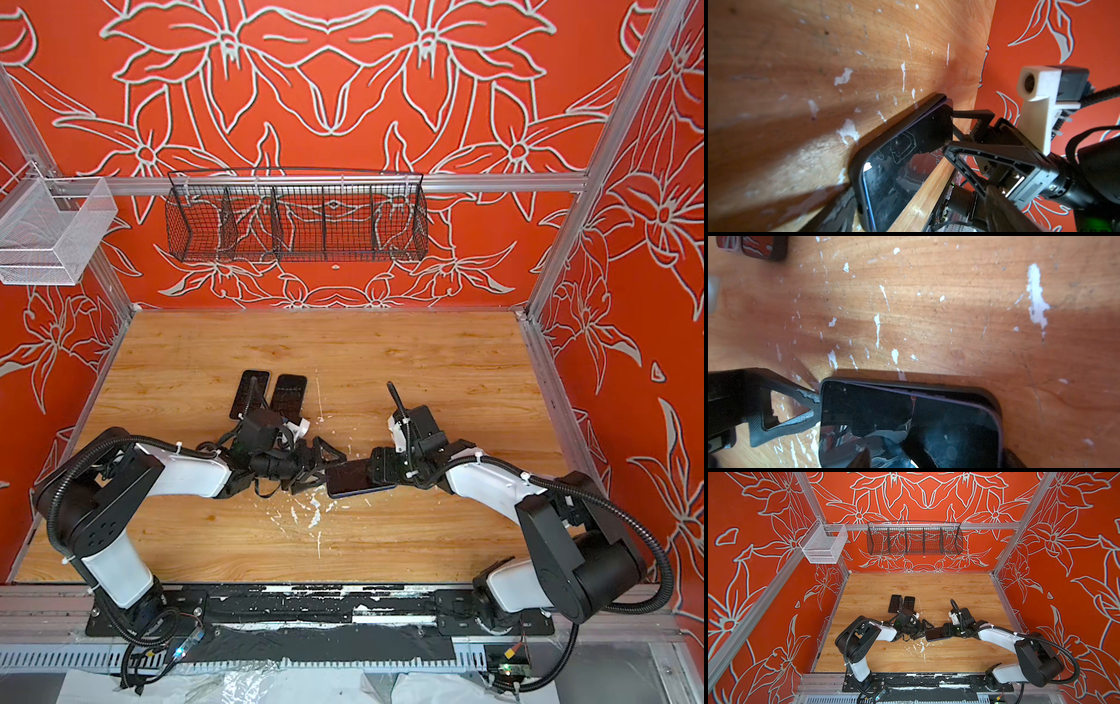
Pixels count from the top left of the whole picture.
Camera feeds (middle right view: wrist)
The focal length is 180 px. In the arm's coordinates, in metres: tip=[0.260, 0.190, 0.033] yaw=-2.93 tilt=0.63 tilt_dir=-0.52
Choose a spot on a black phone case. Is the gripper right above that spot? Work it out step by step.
Black phone case: at (934, 387)
Going straight down, the gripper lands at: (937, 453)
Offset right in the image ≈ -0.006 m
Offset up in the image ≈ 0.033 m
Image right, in the arm's axes = (cos(yaw), sin(yaw)) = (cos(-2.93), sin(-2.93)) = (-0.978, -0.210)
Image up, in the arm's axes = (-sin(yaw), cos(yaw)) = (0.210, -0.978)
Move = offset right · image right + offset up · image up = -0.006 · (-0.978, -0.210) + 0.033 · (0.210, -0.978) = (0.013, -0.031) m
New position = tip + move = (0.260, 0.190) + (0.013, -0.031) = (0.273, 0.159) m
Distance to move = √(0.013² + (-0.031)²) = 0.034 m
Lined up (within 0.02 m)? 0.034 ≥ 0.02, so no
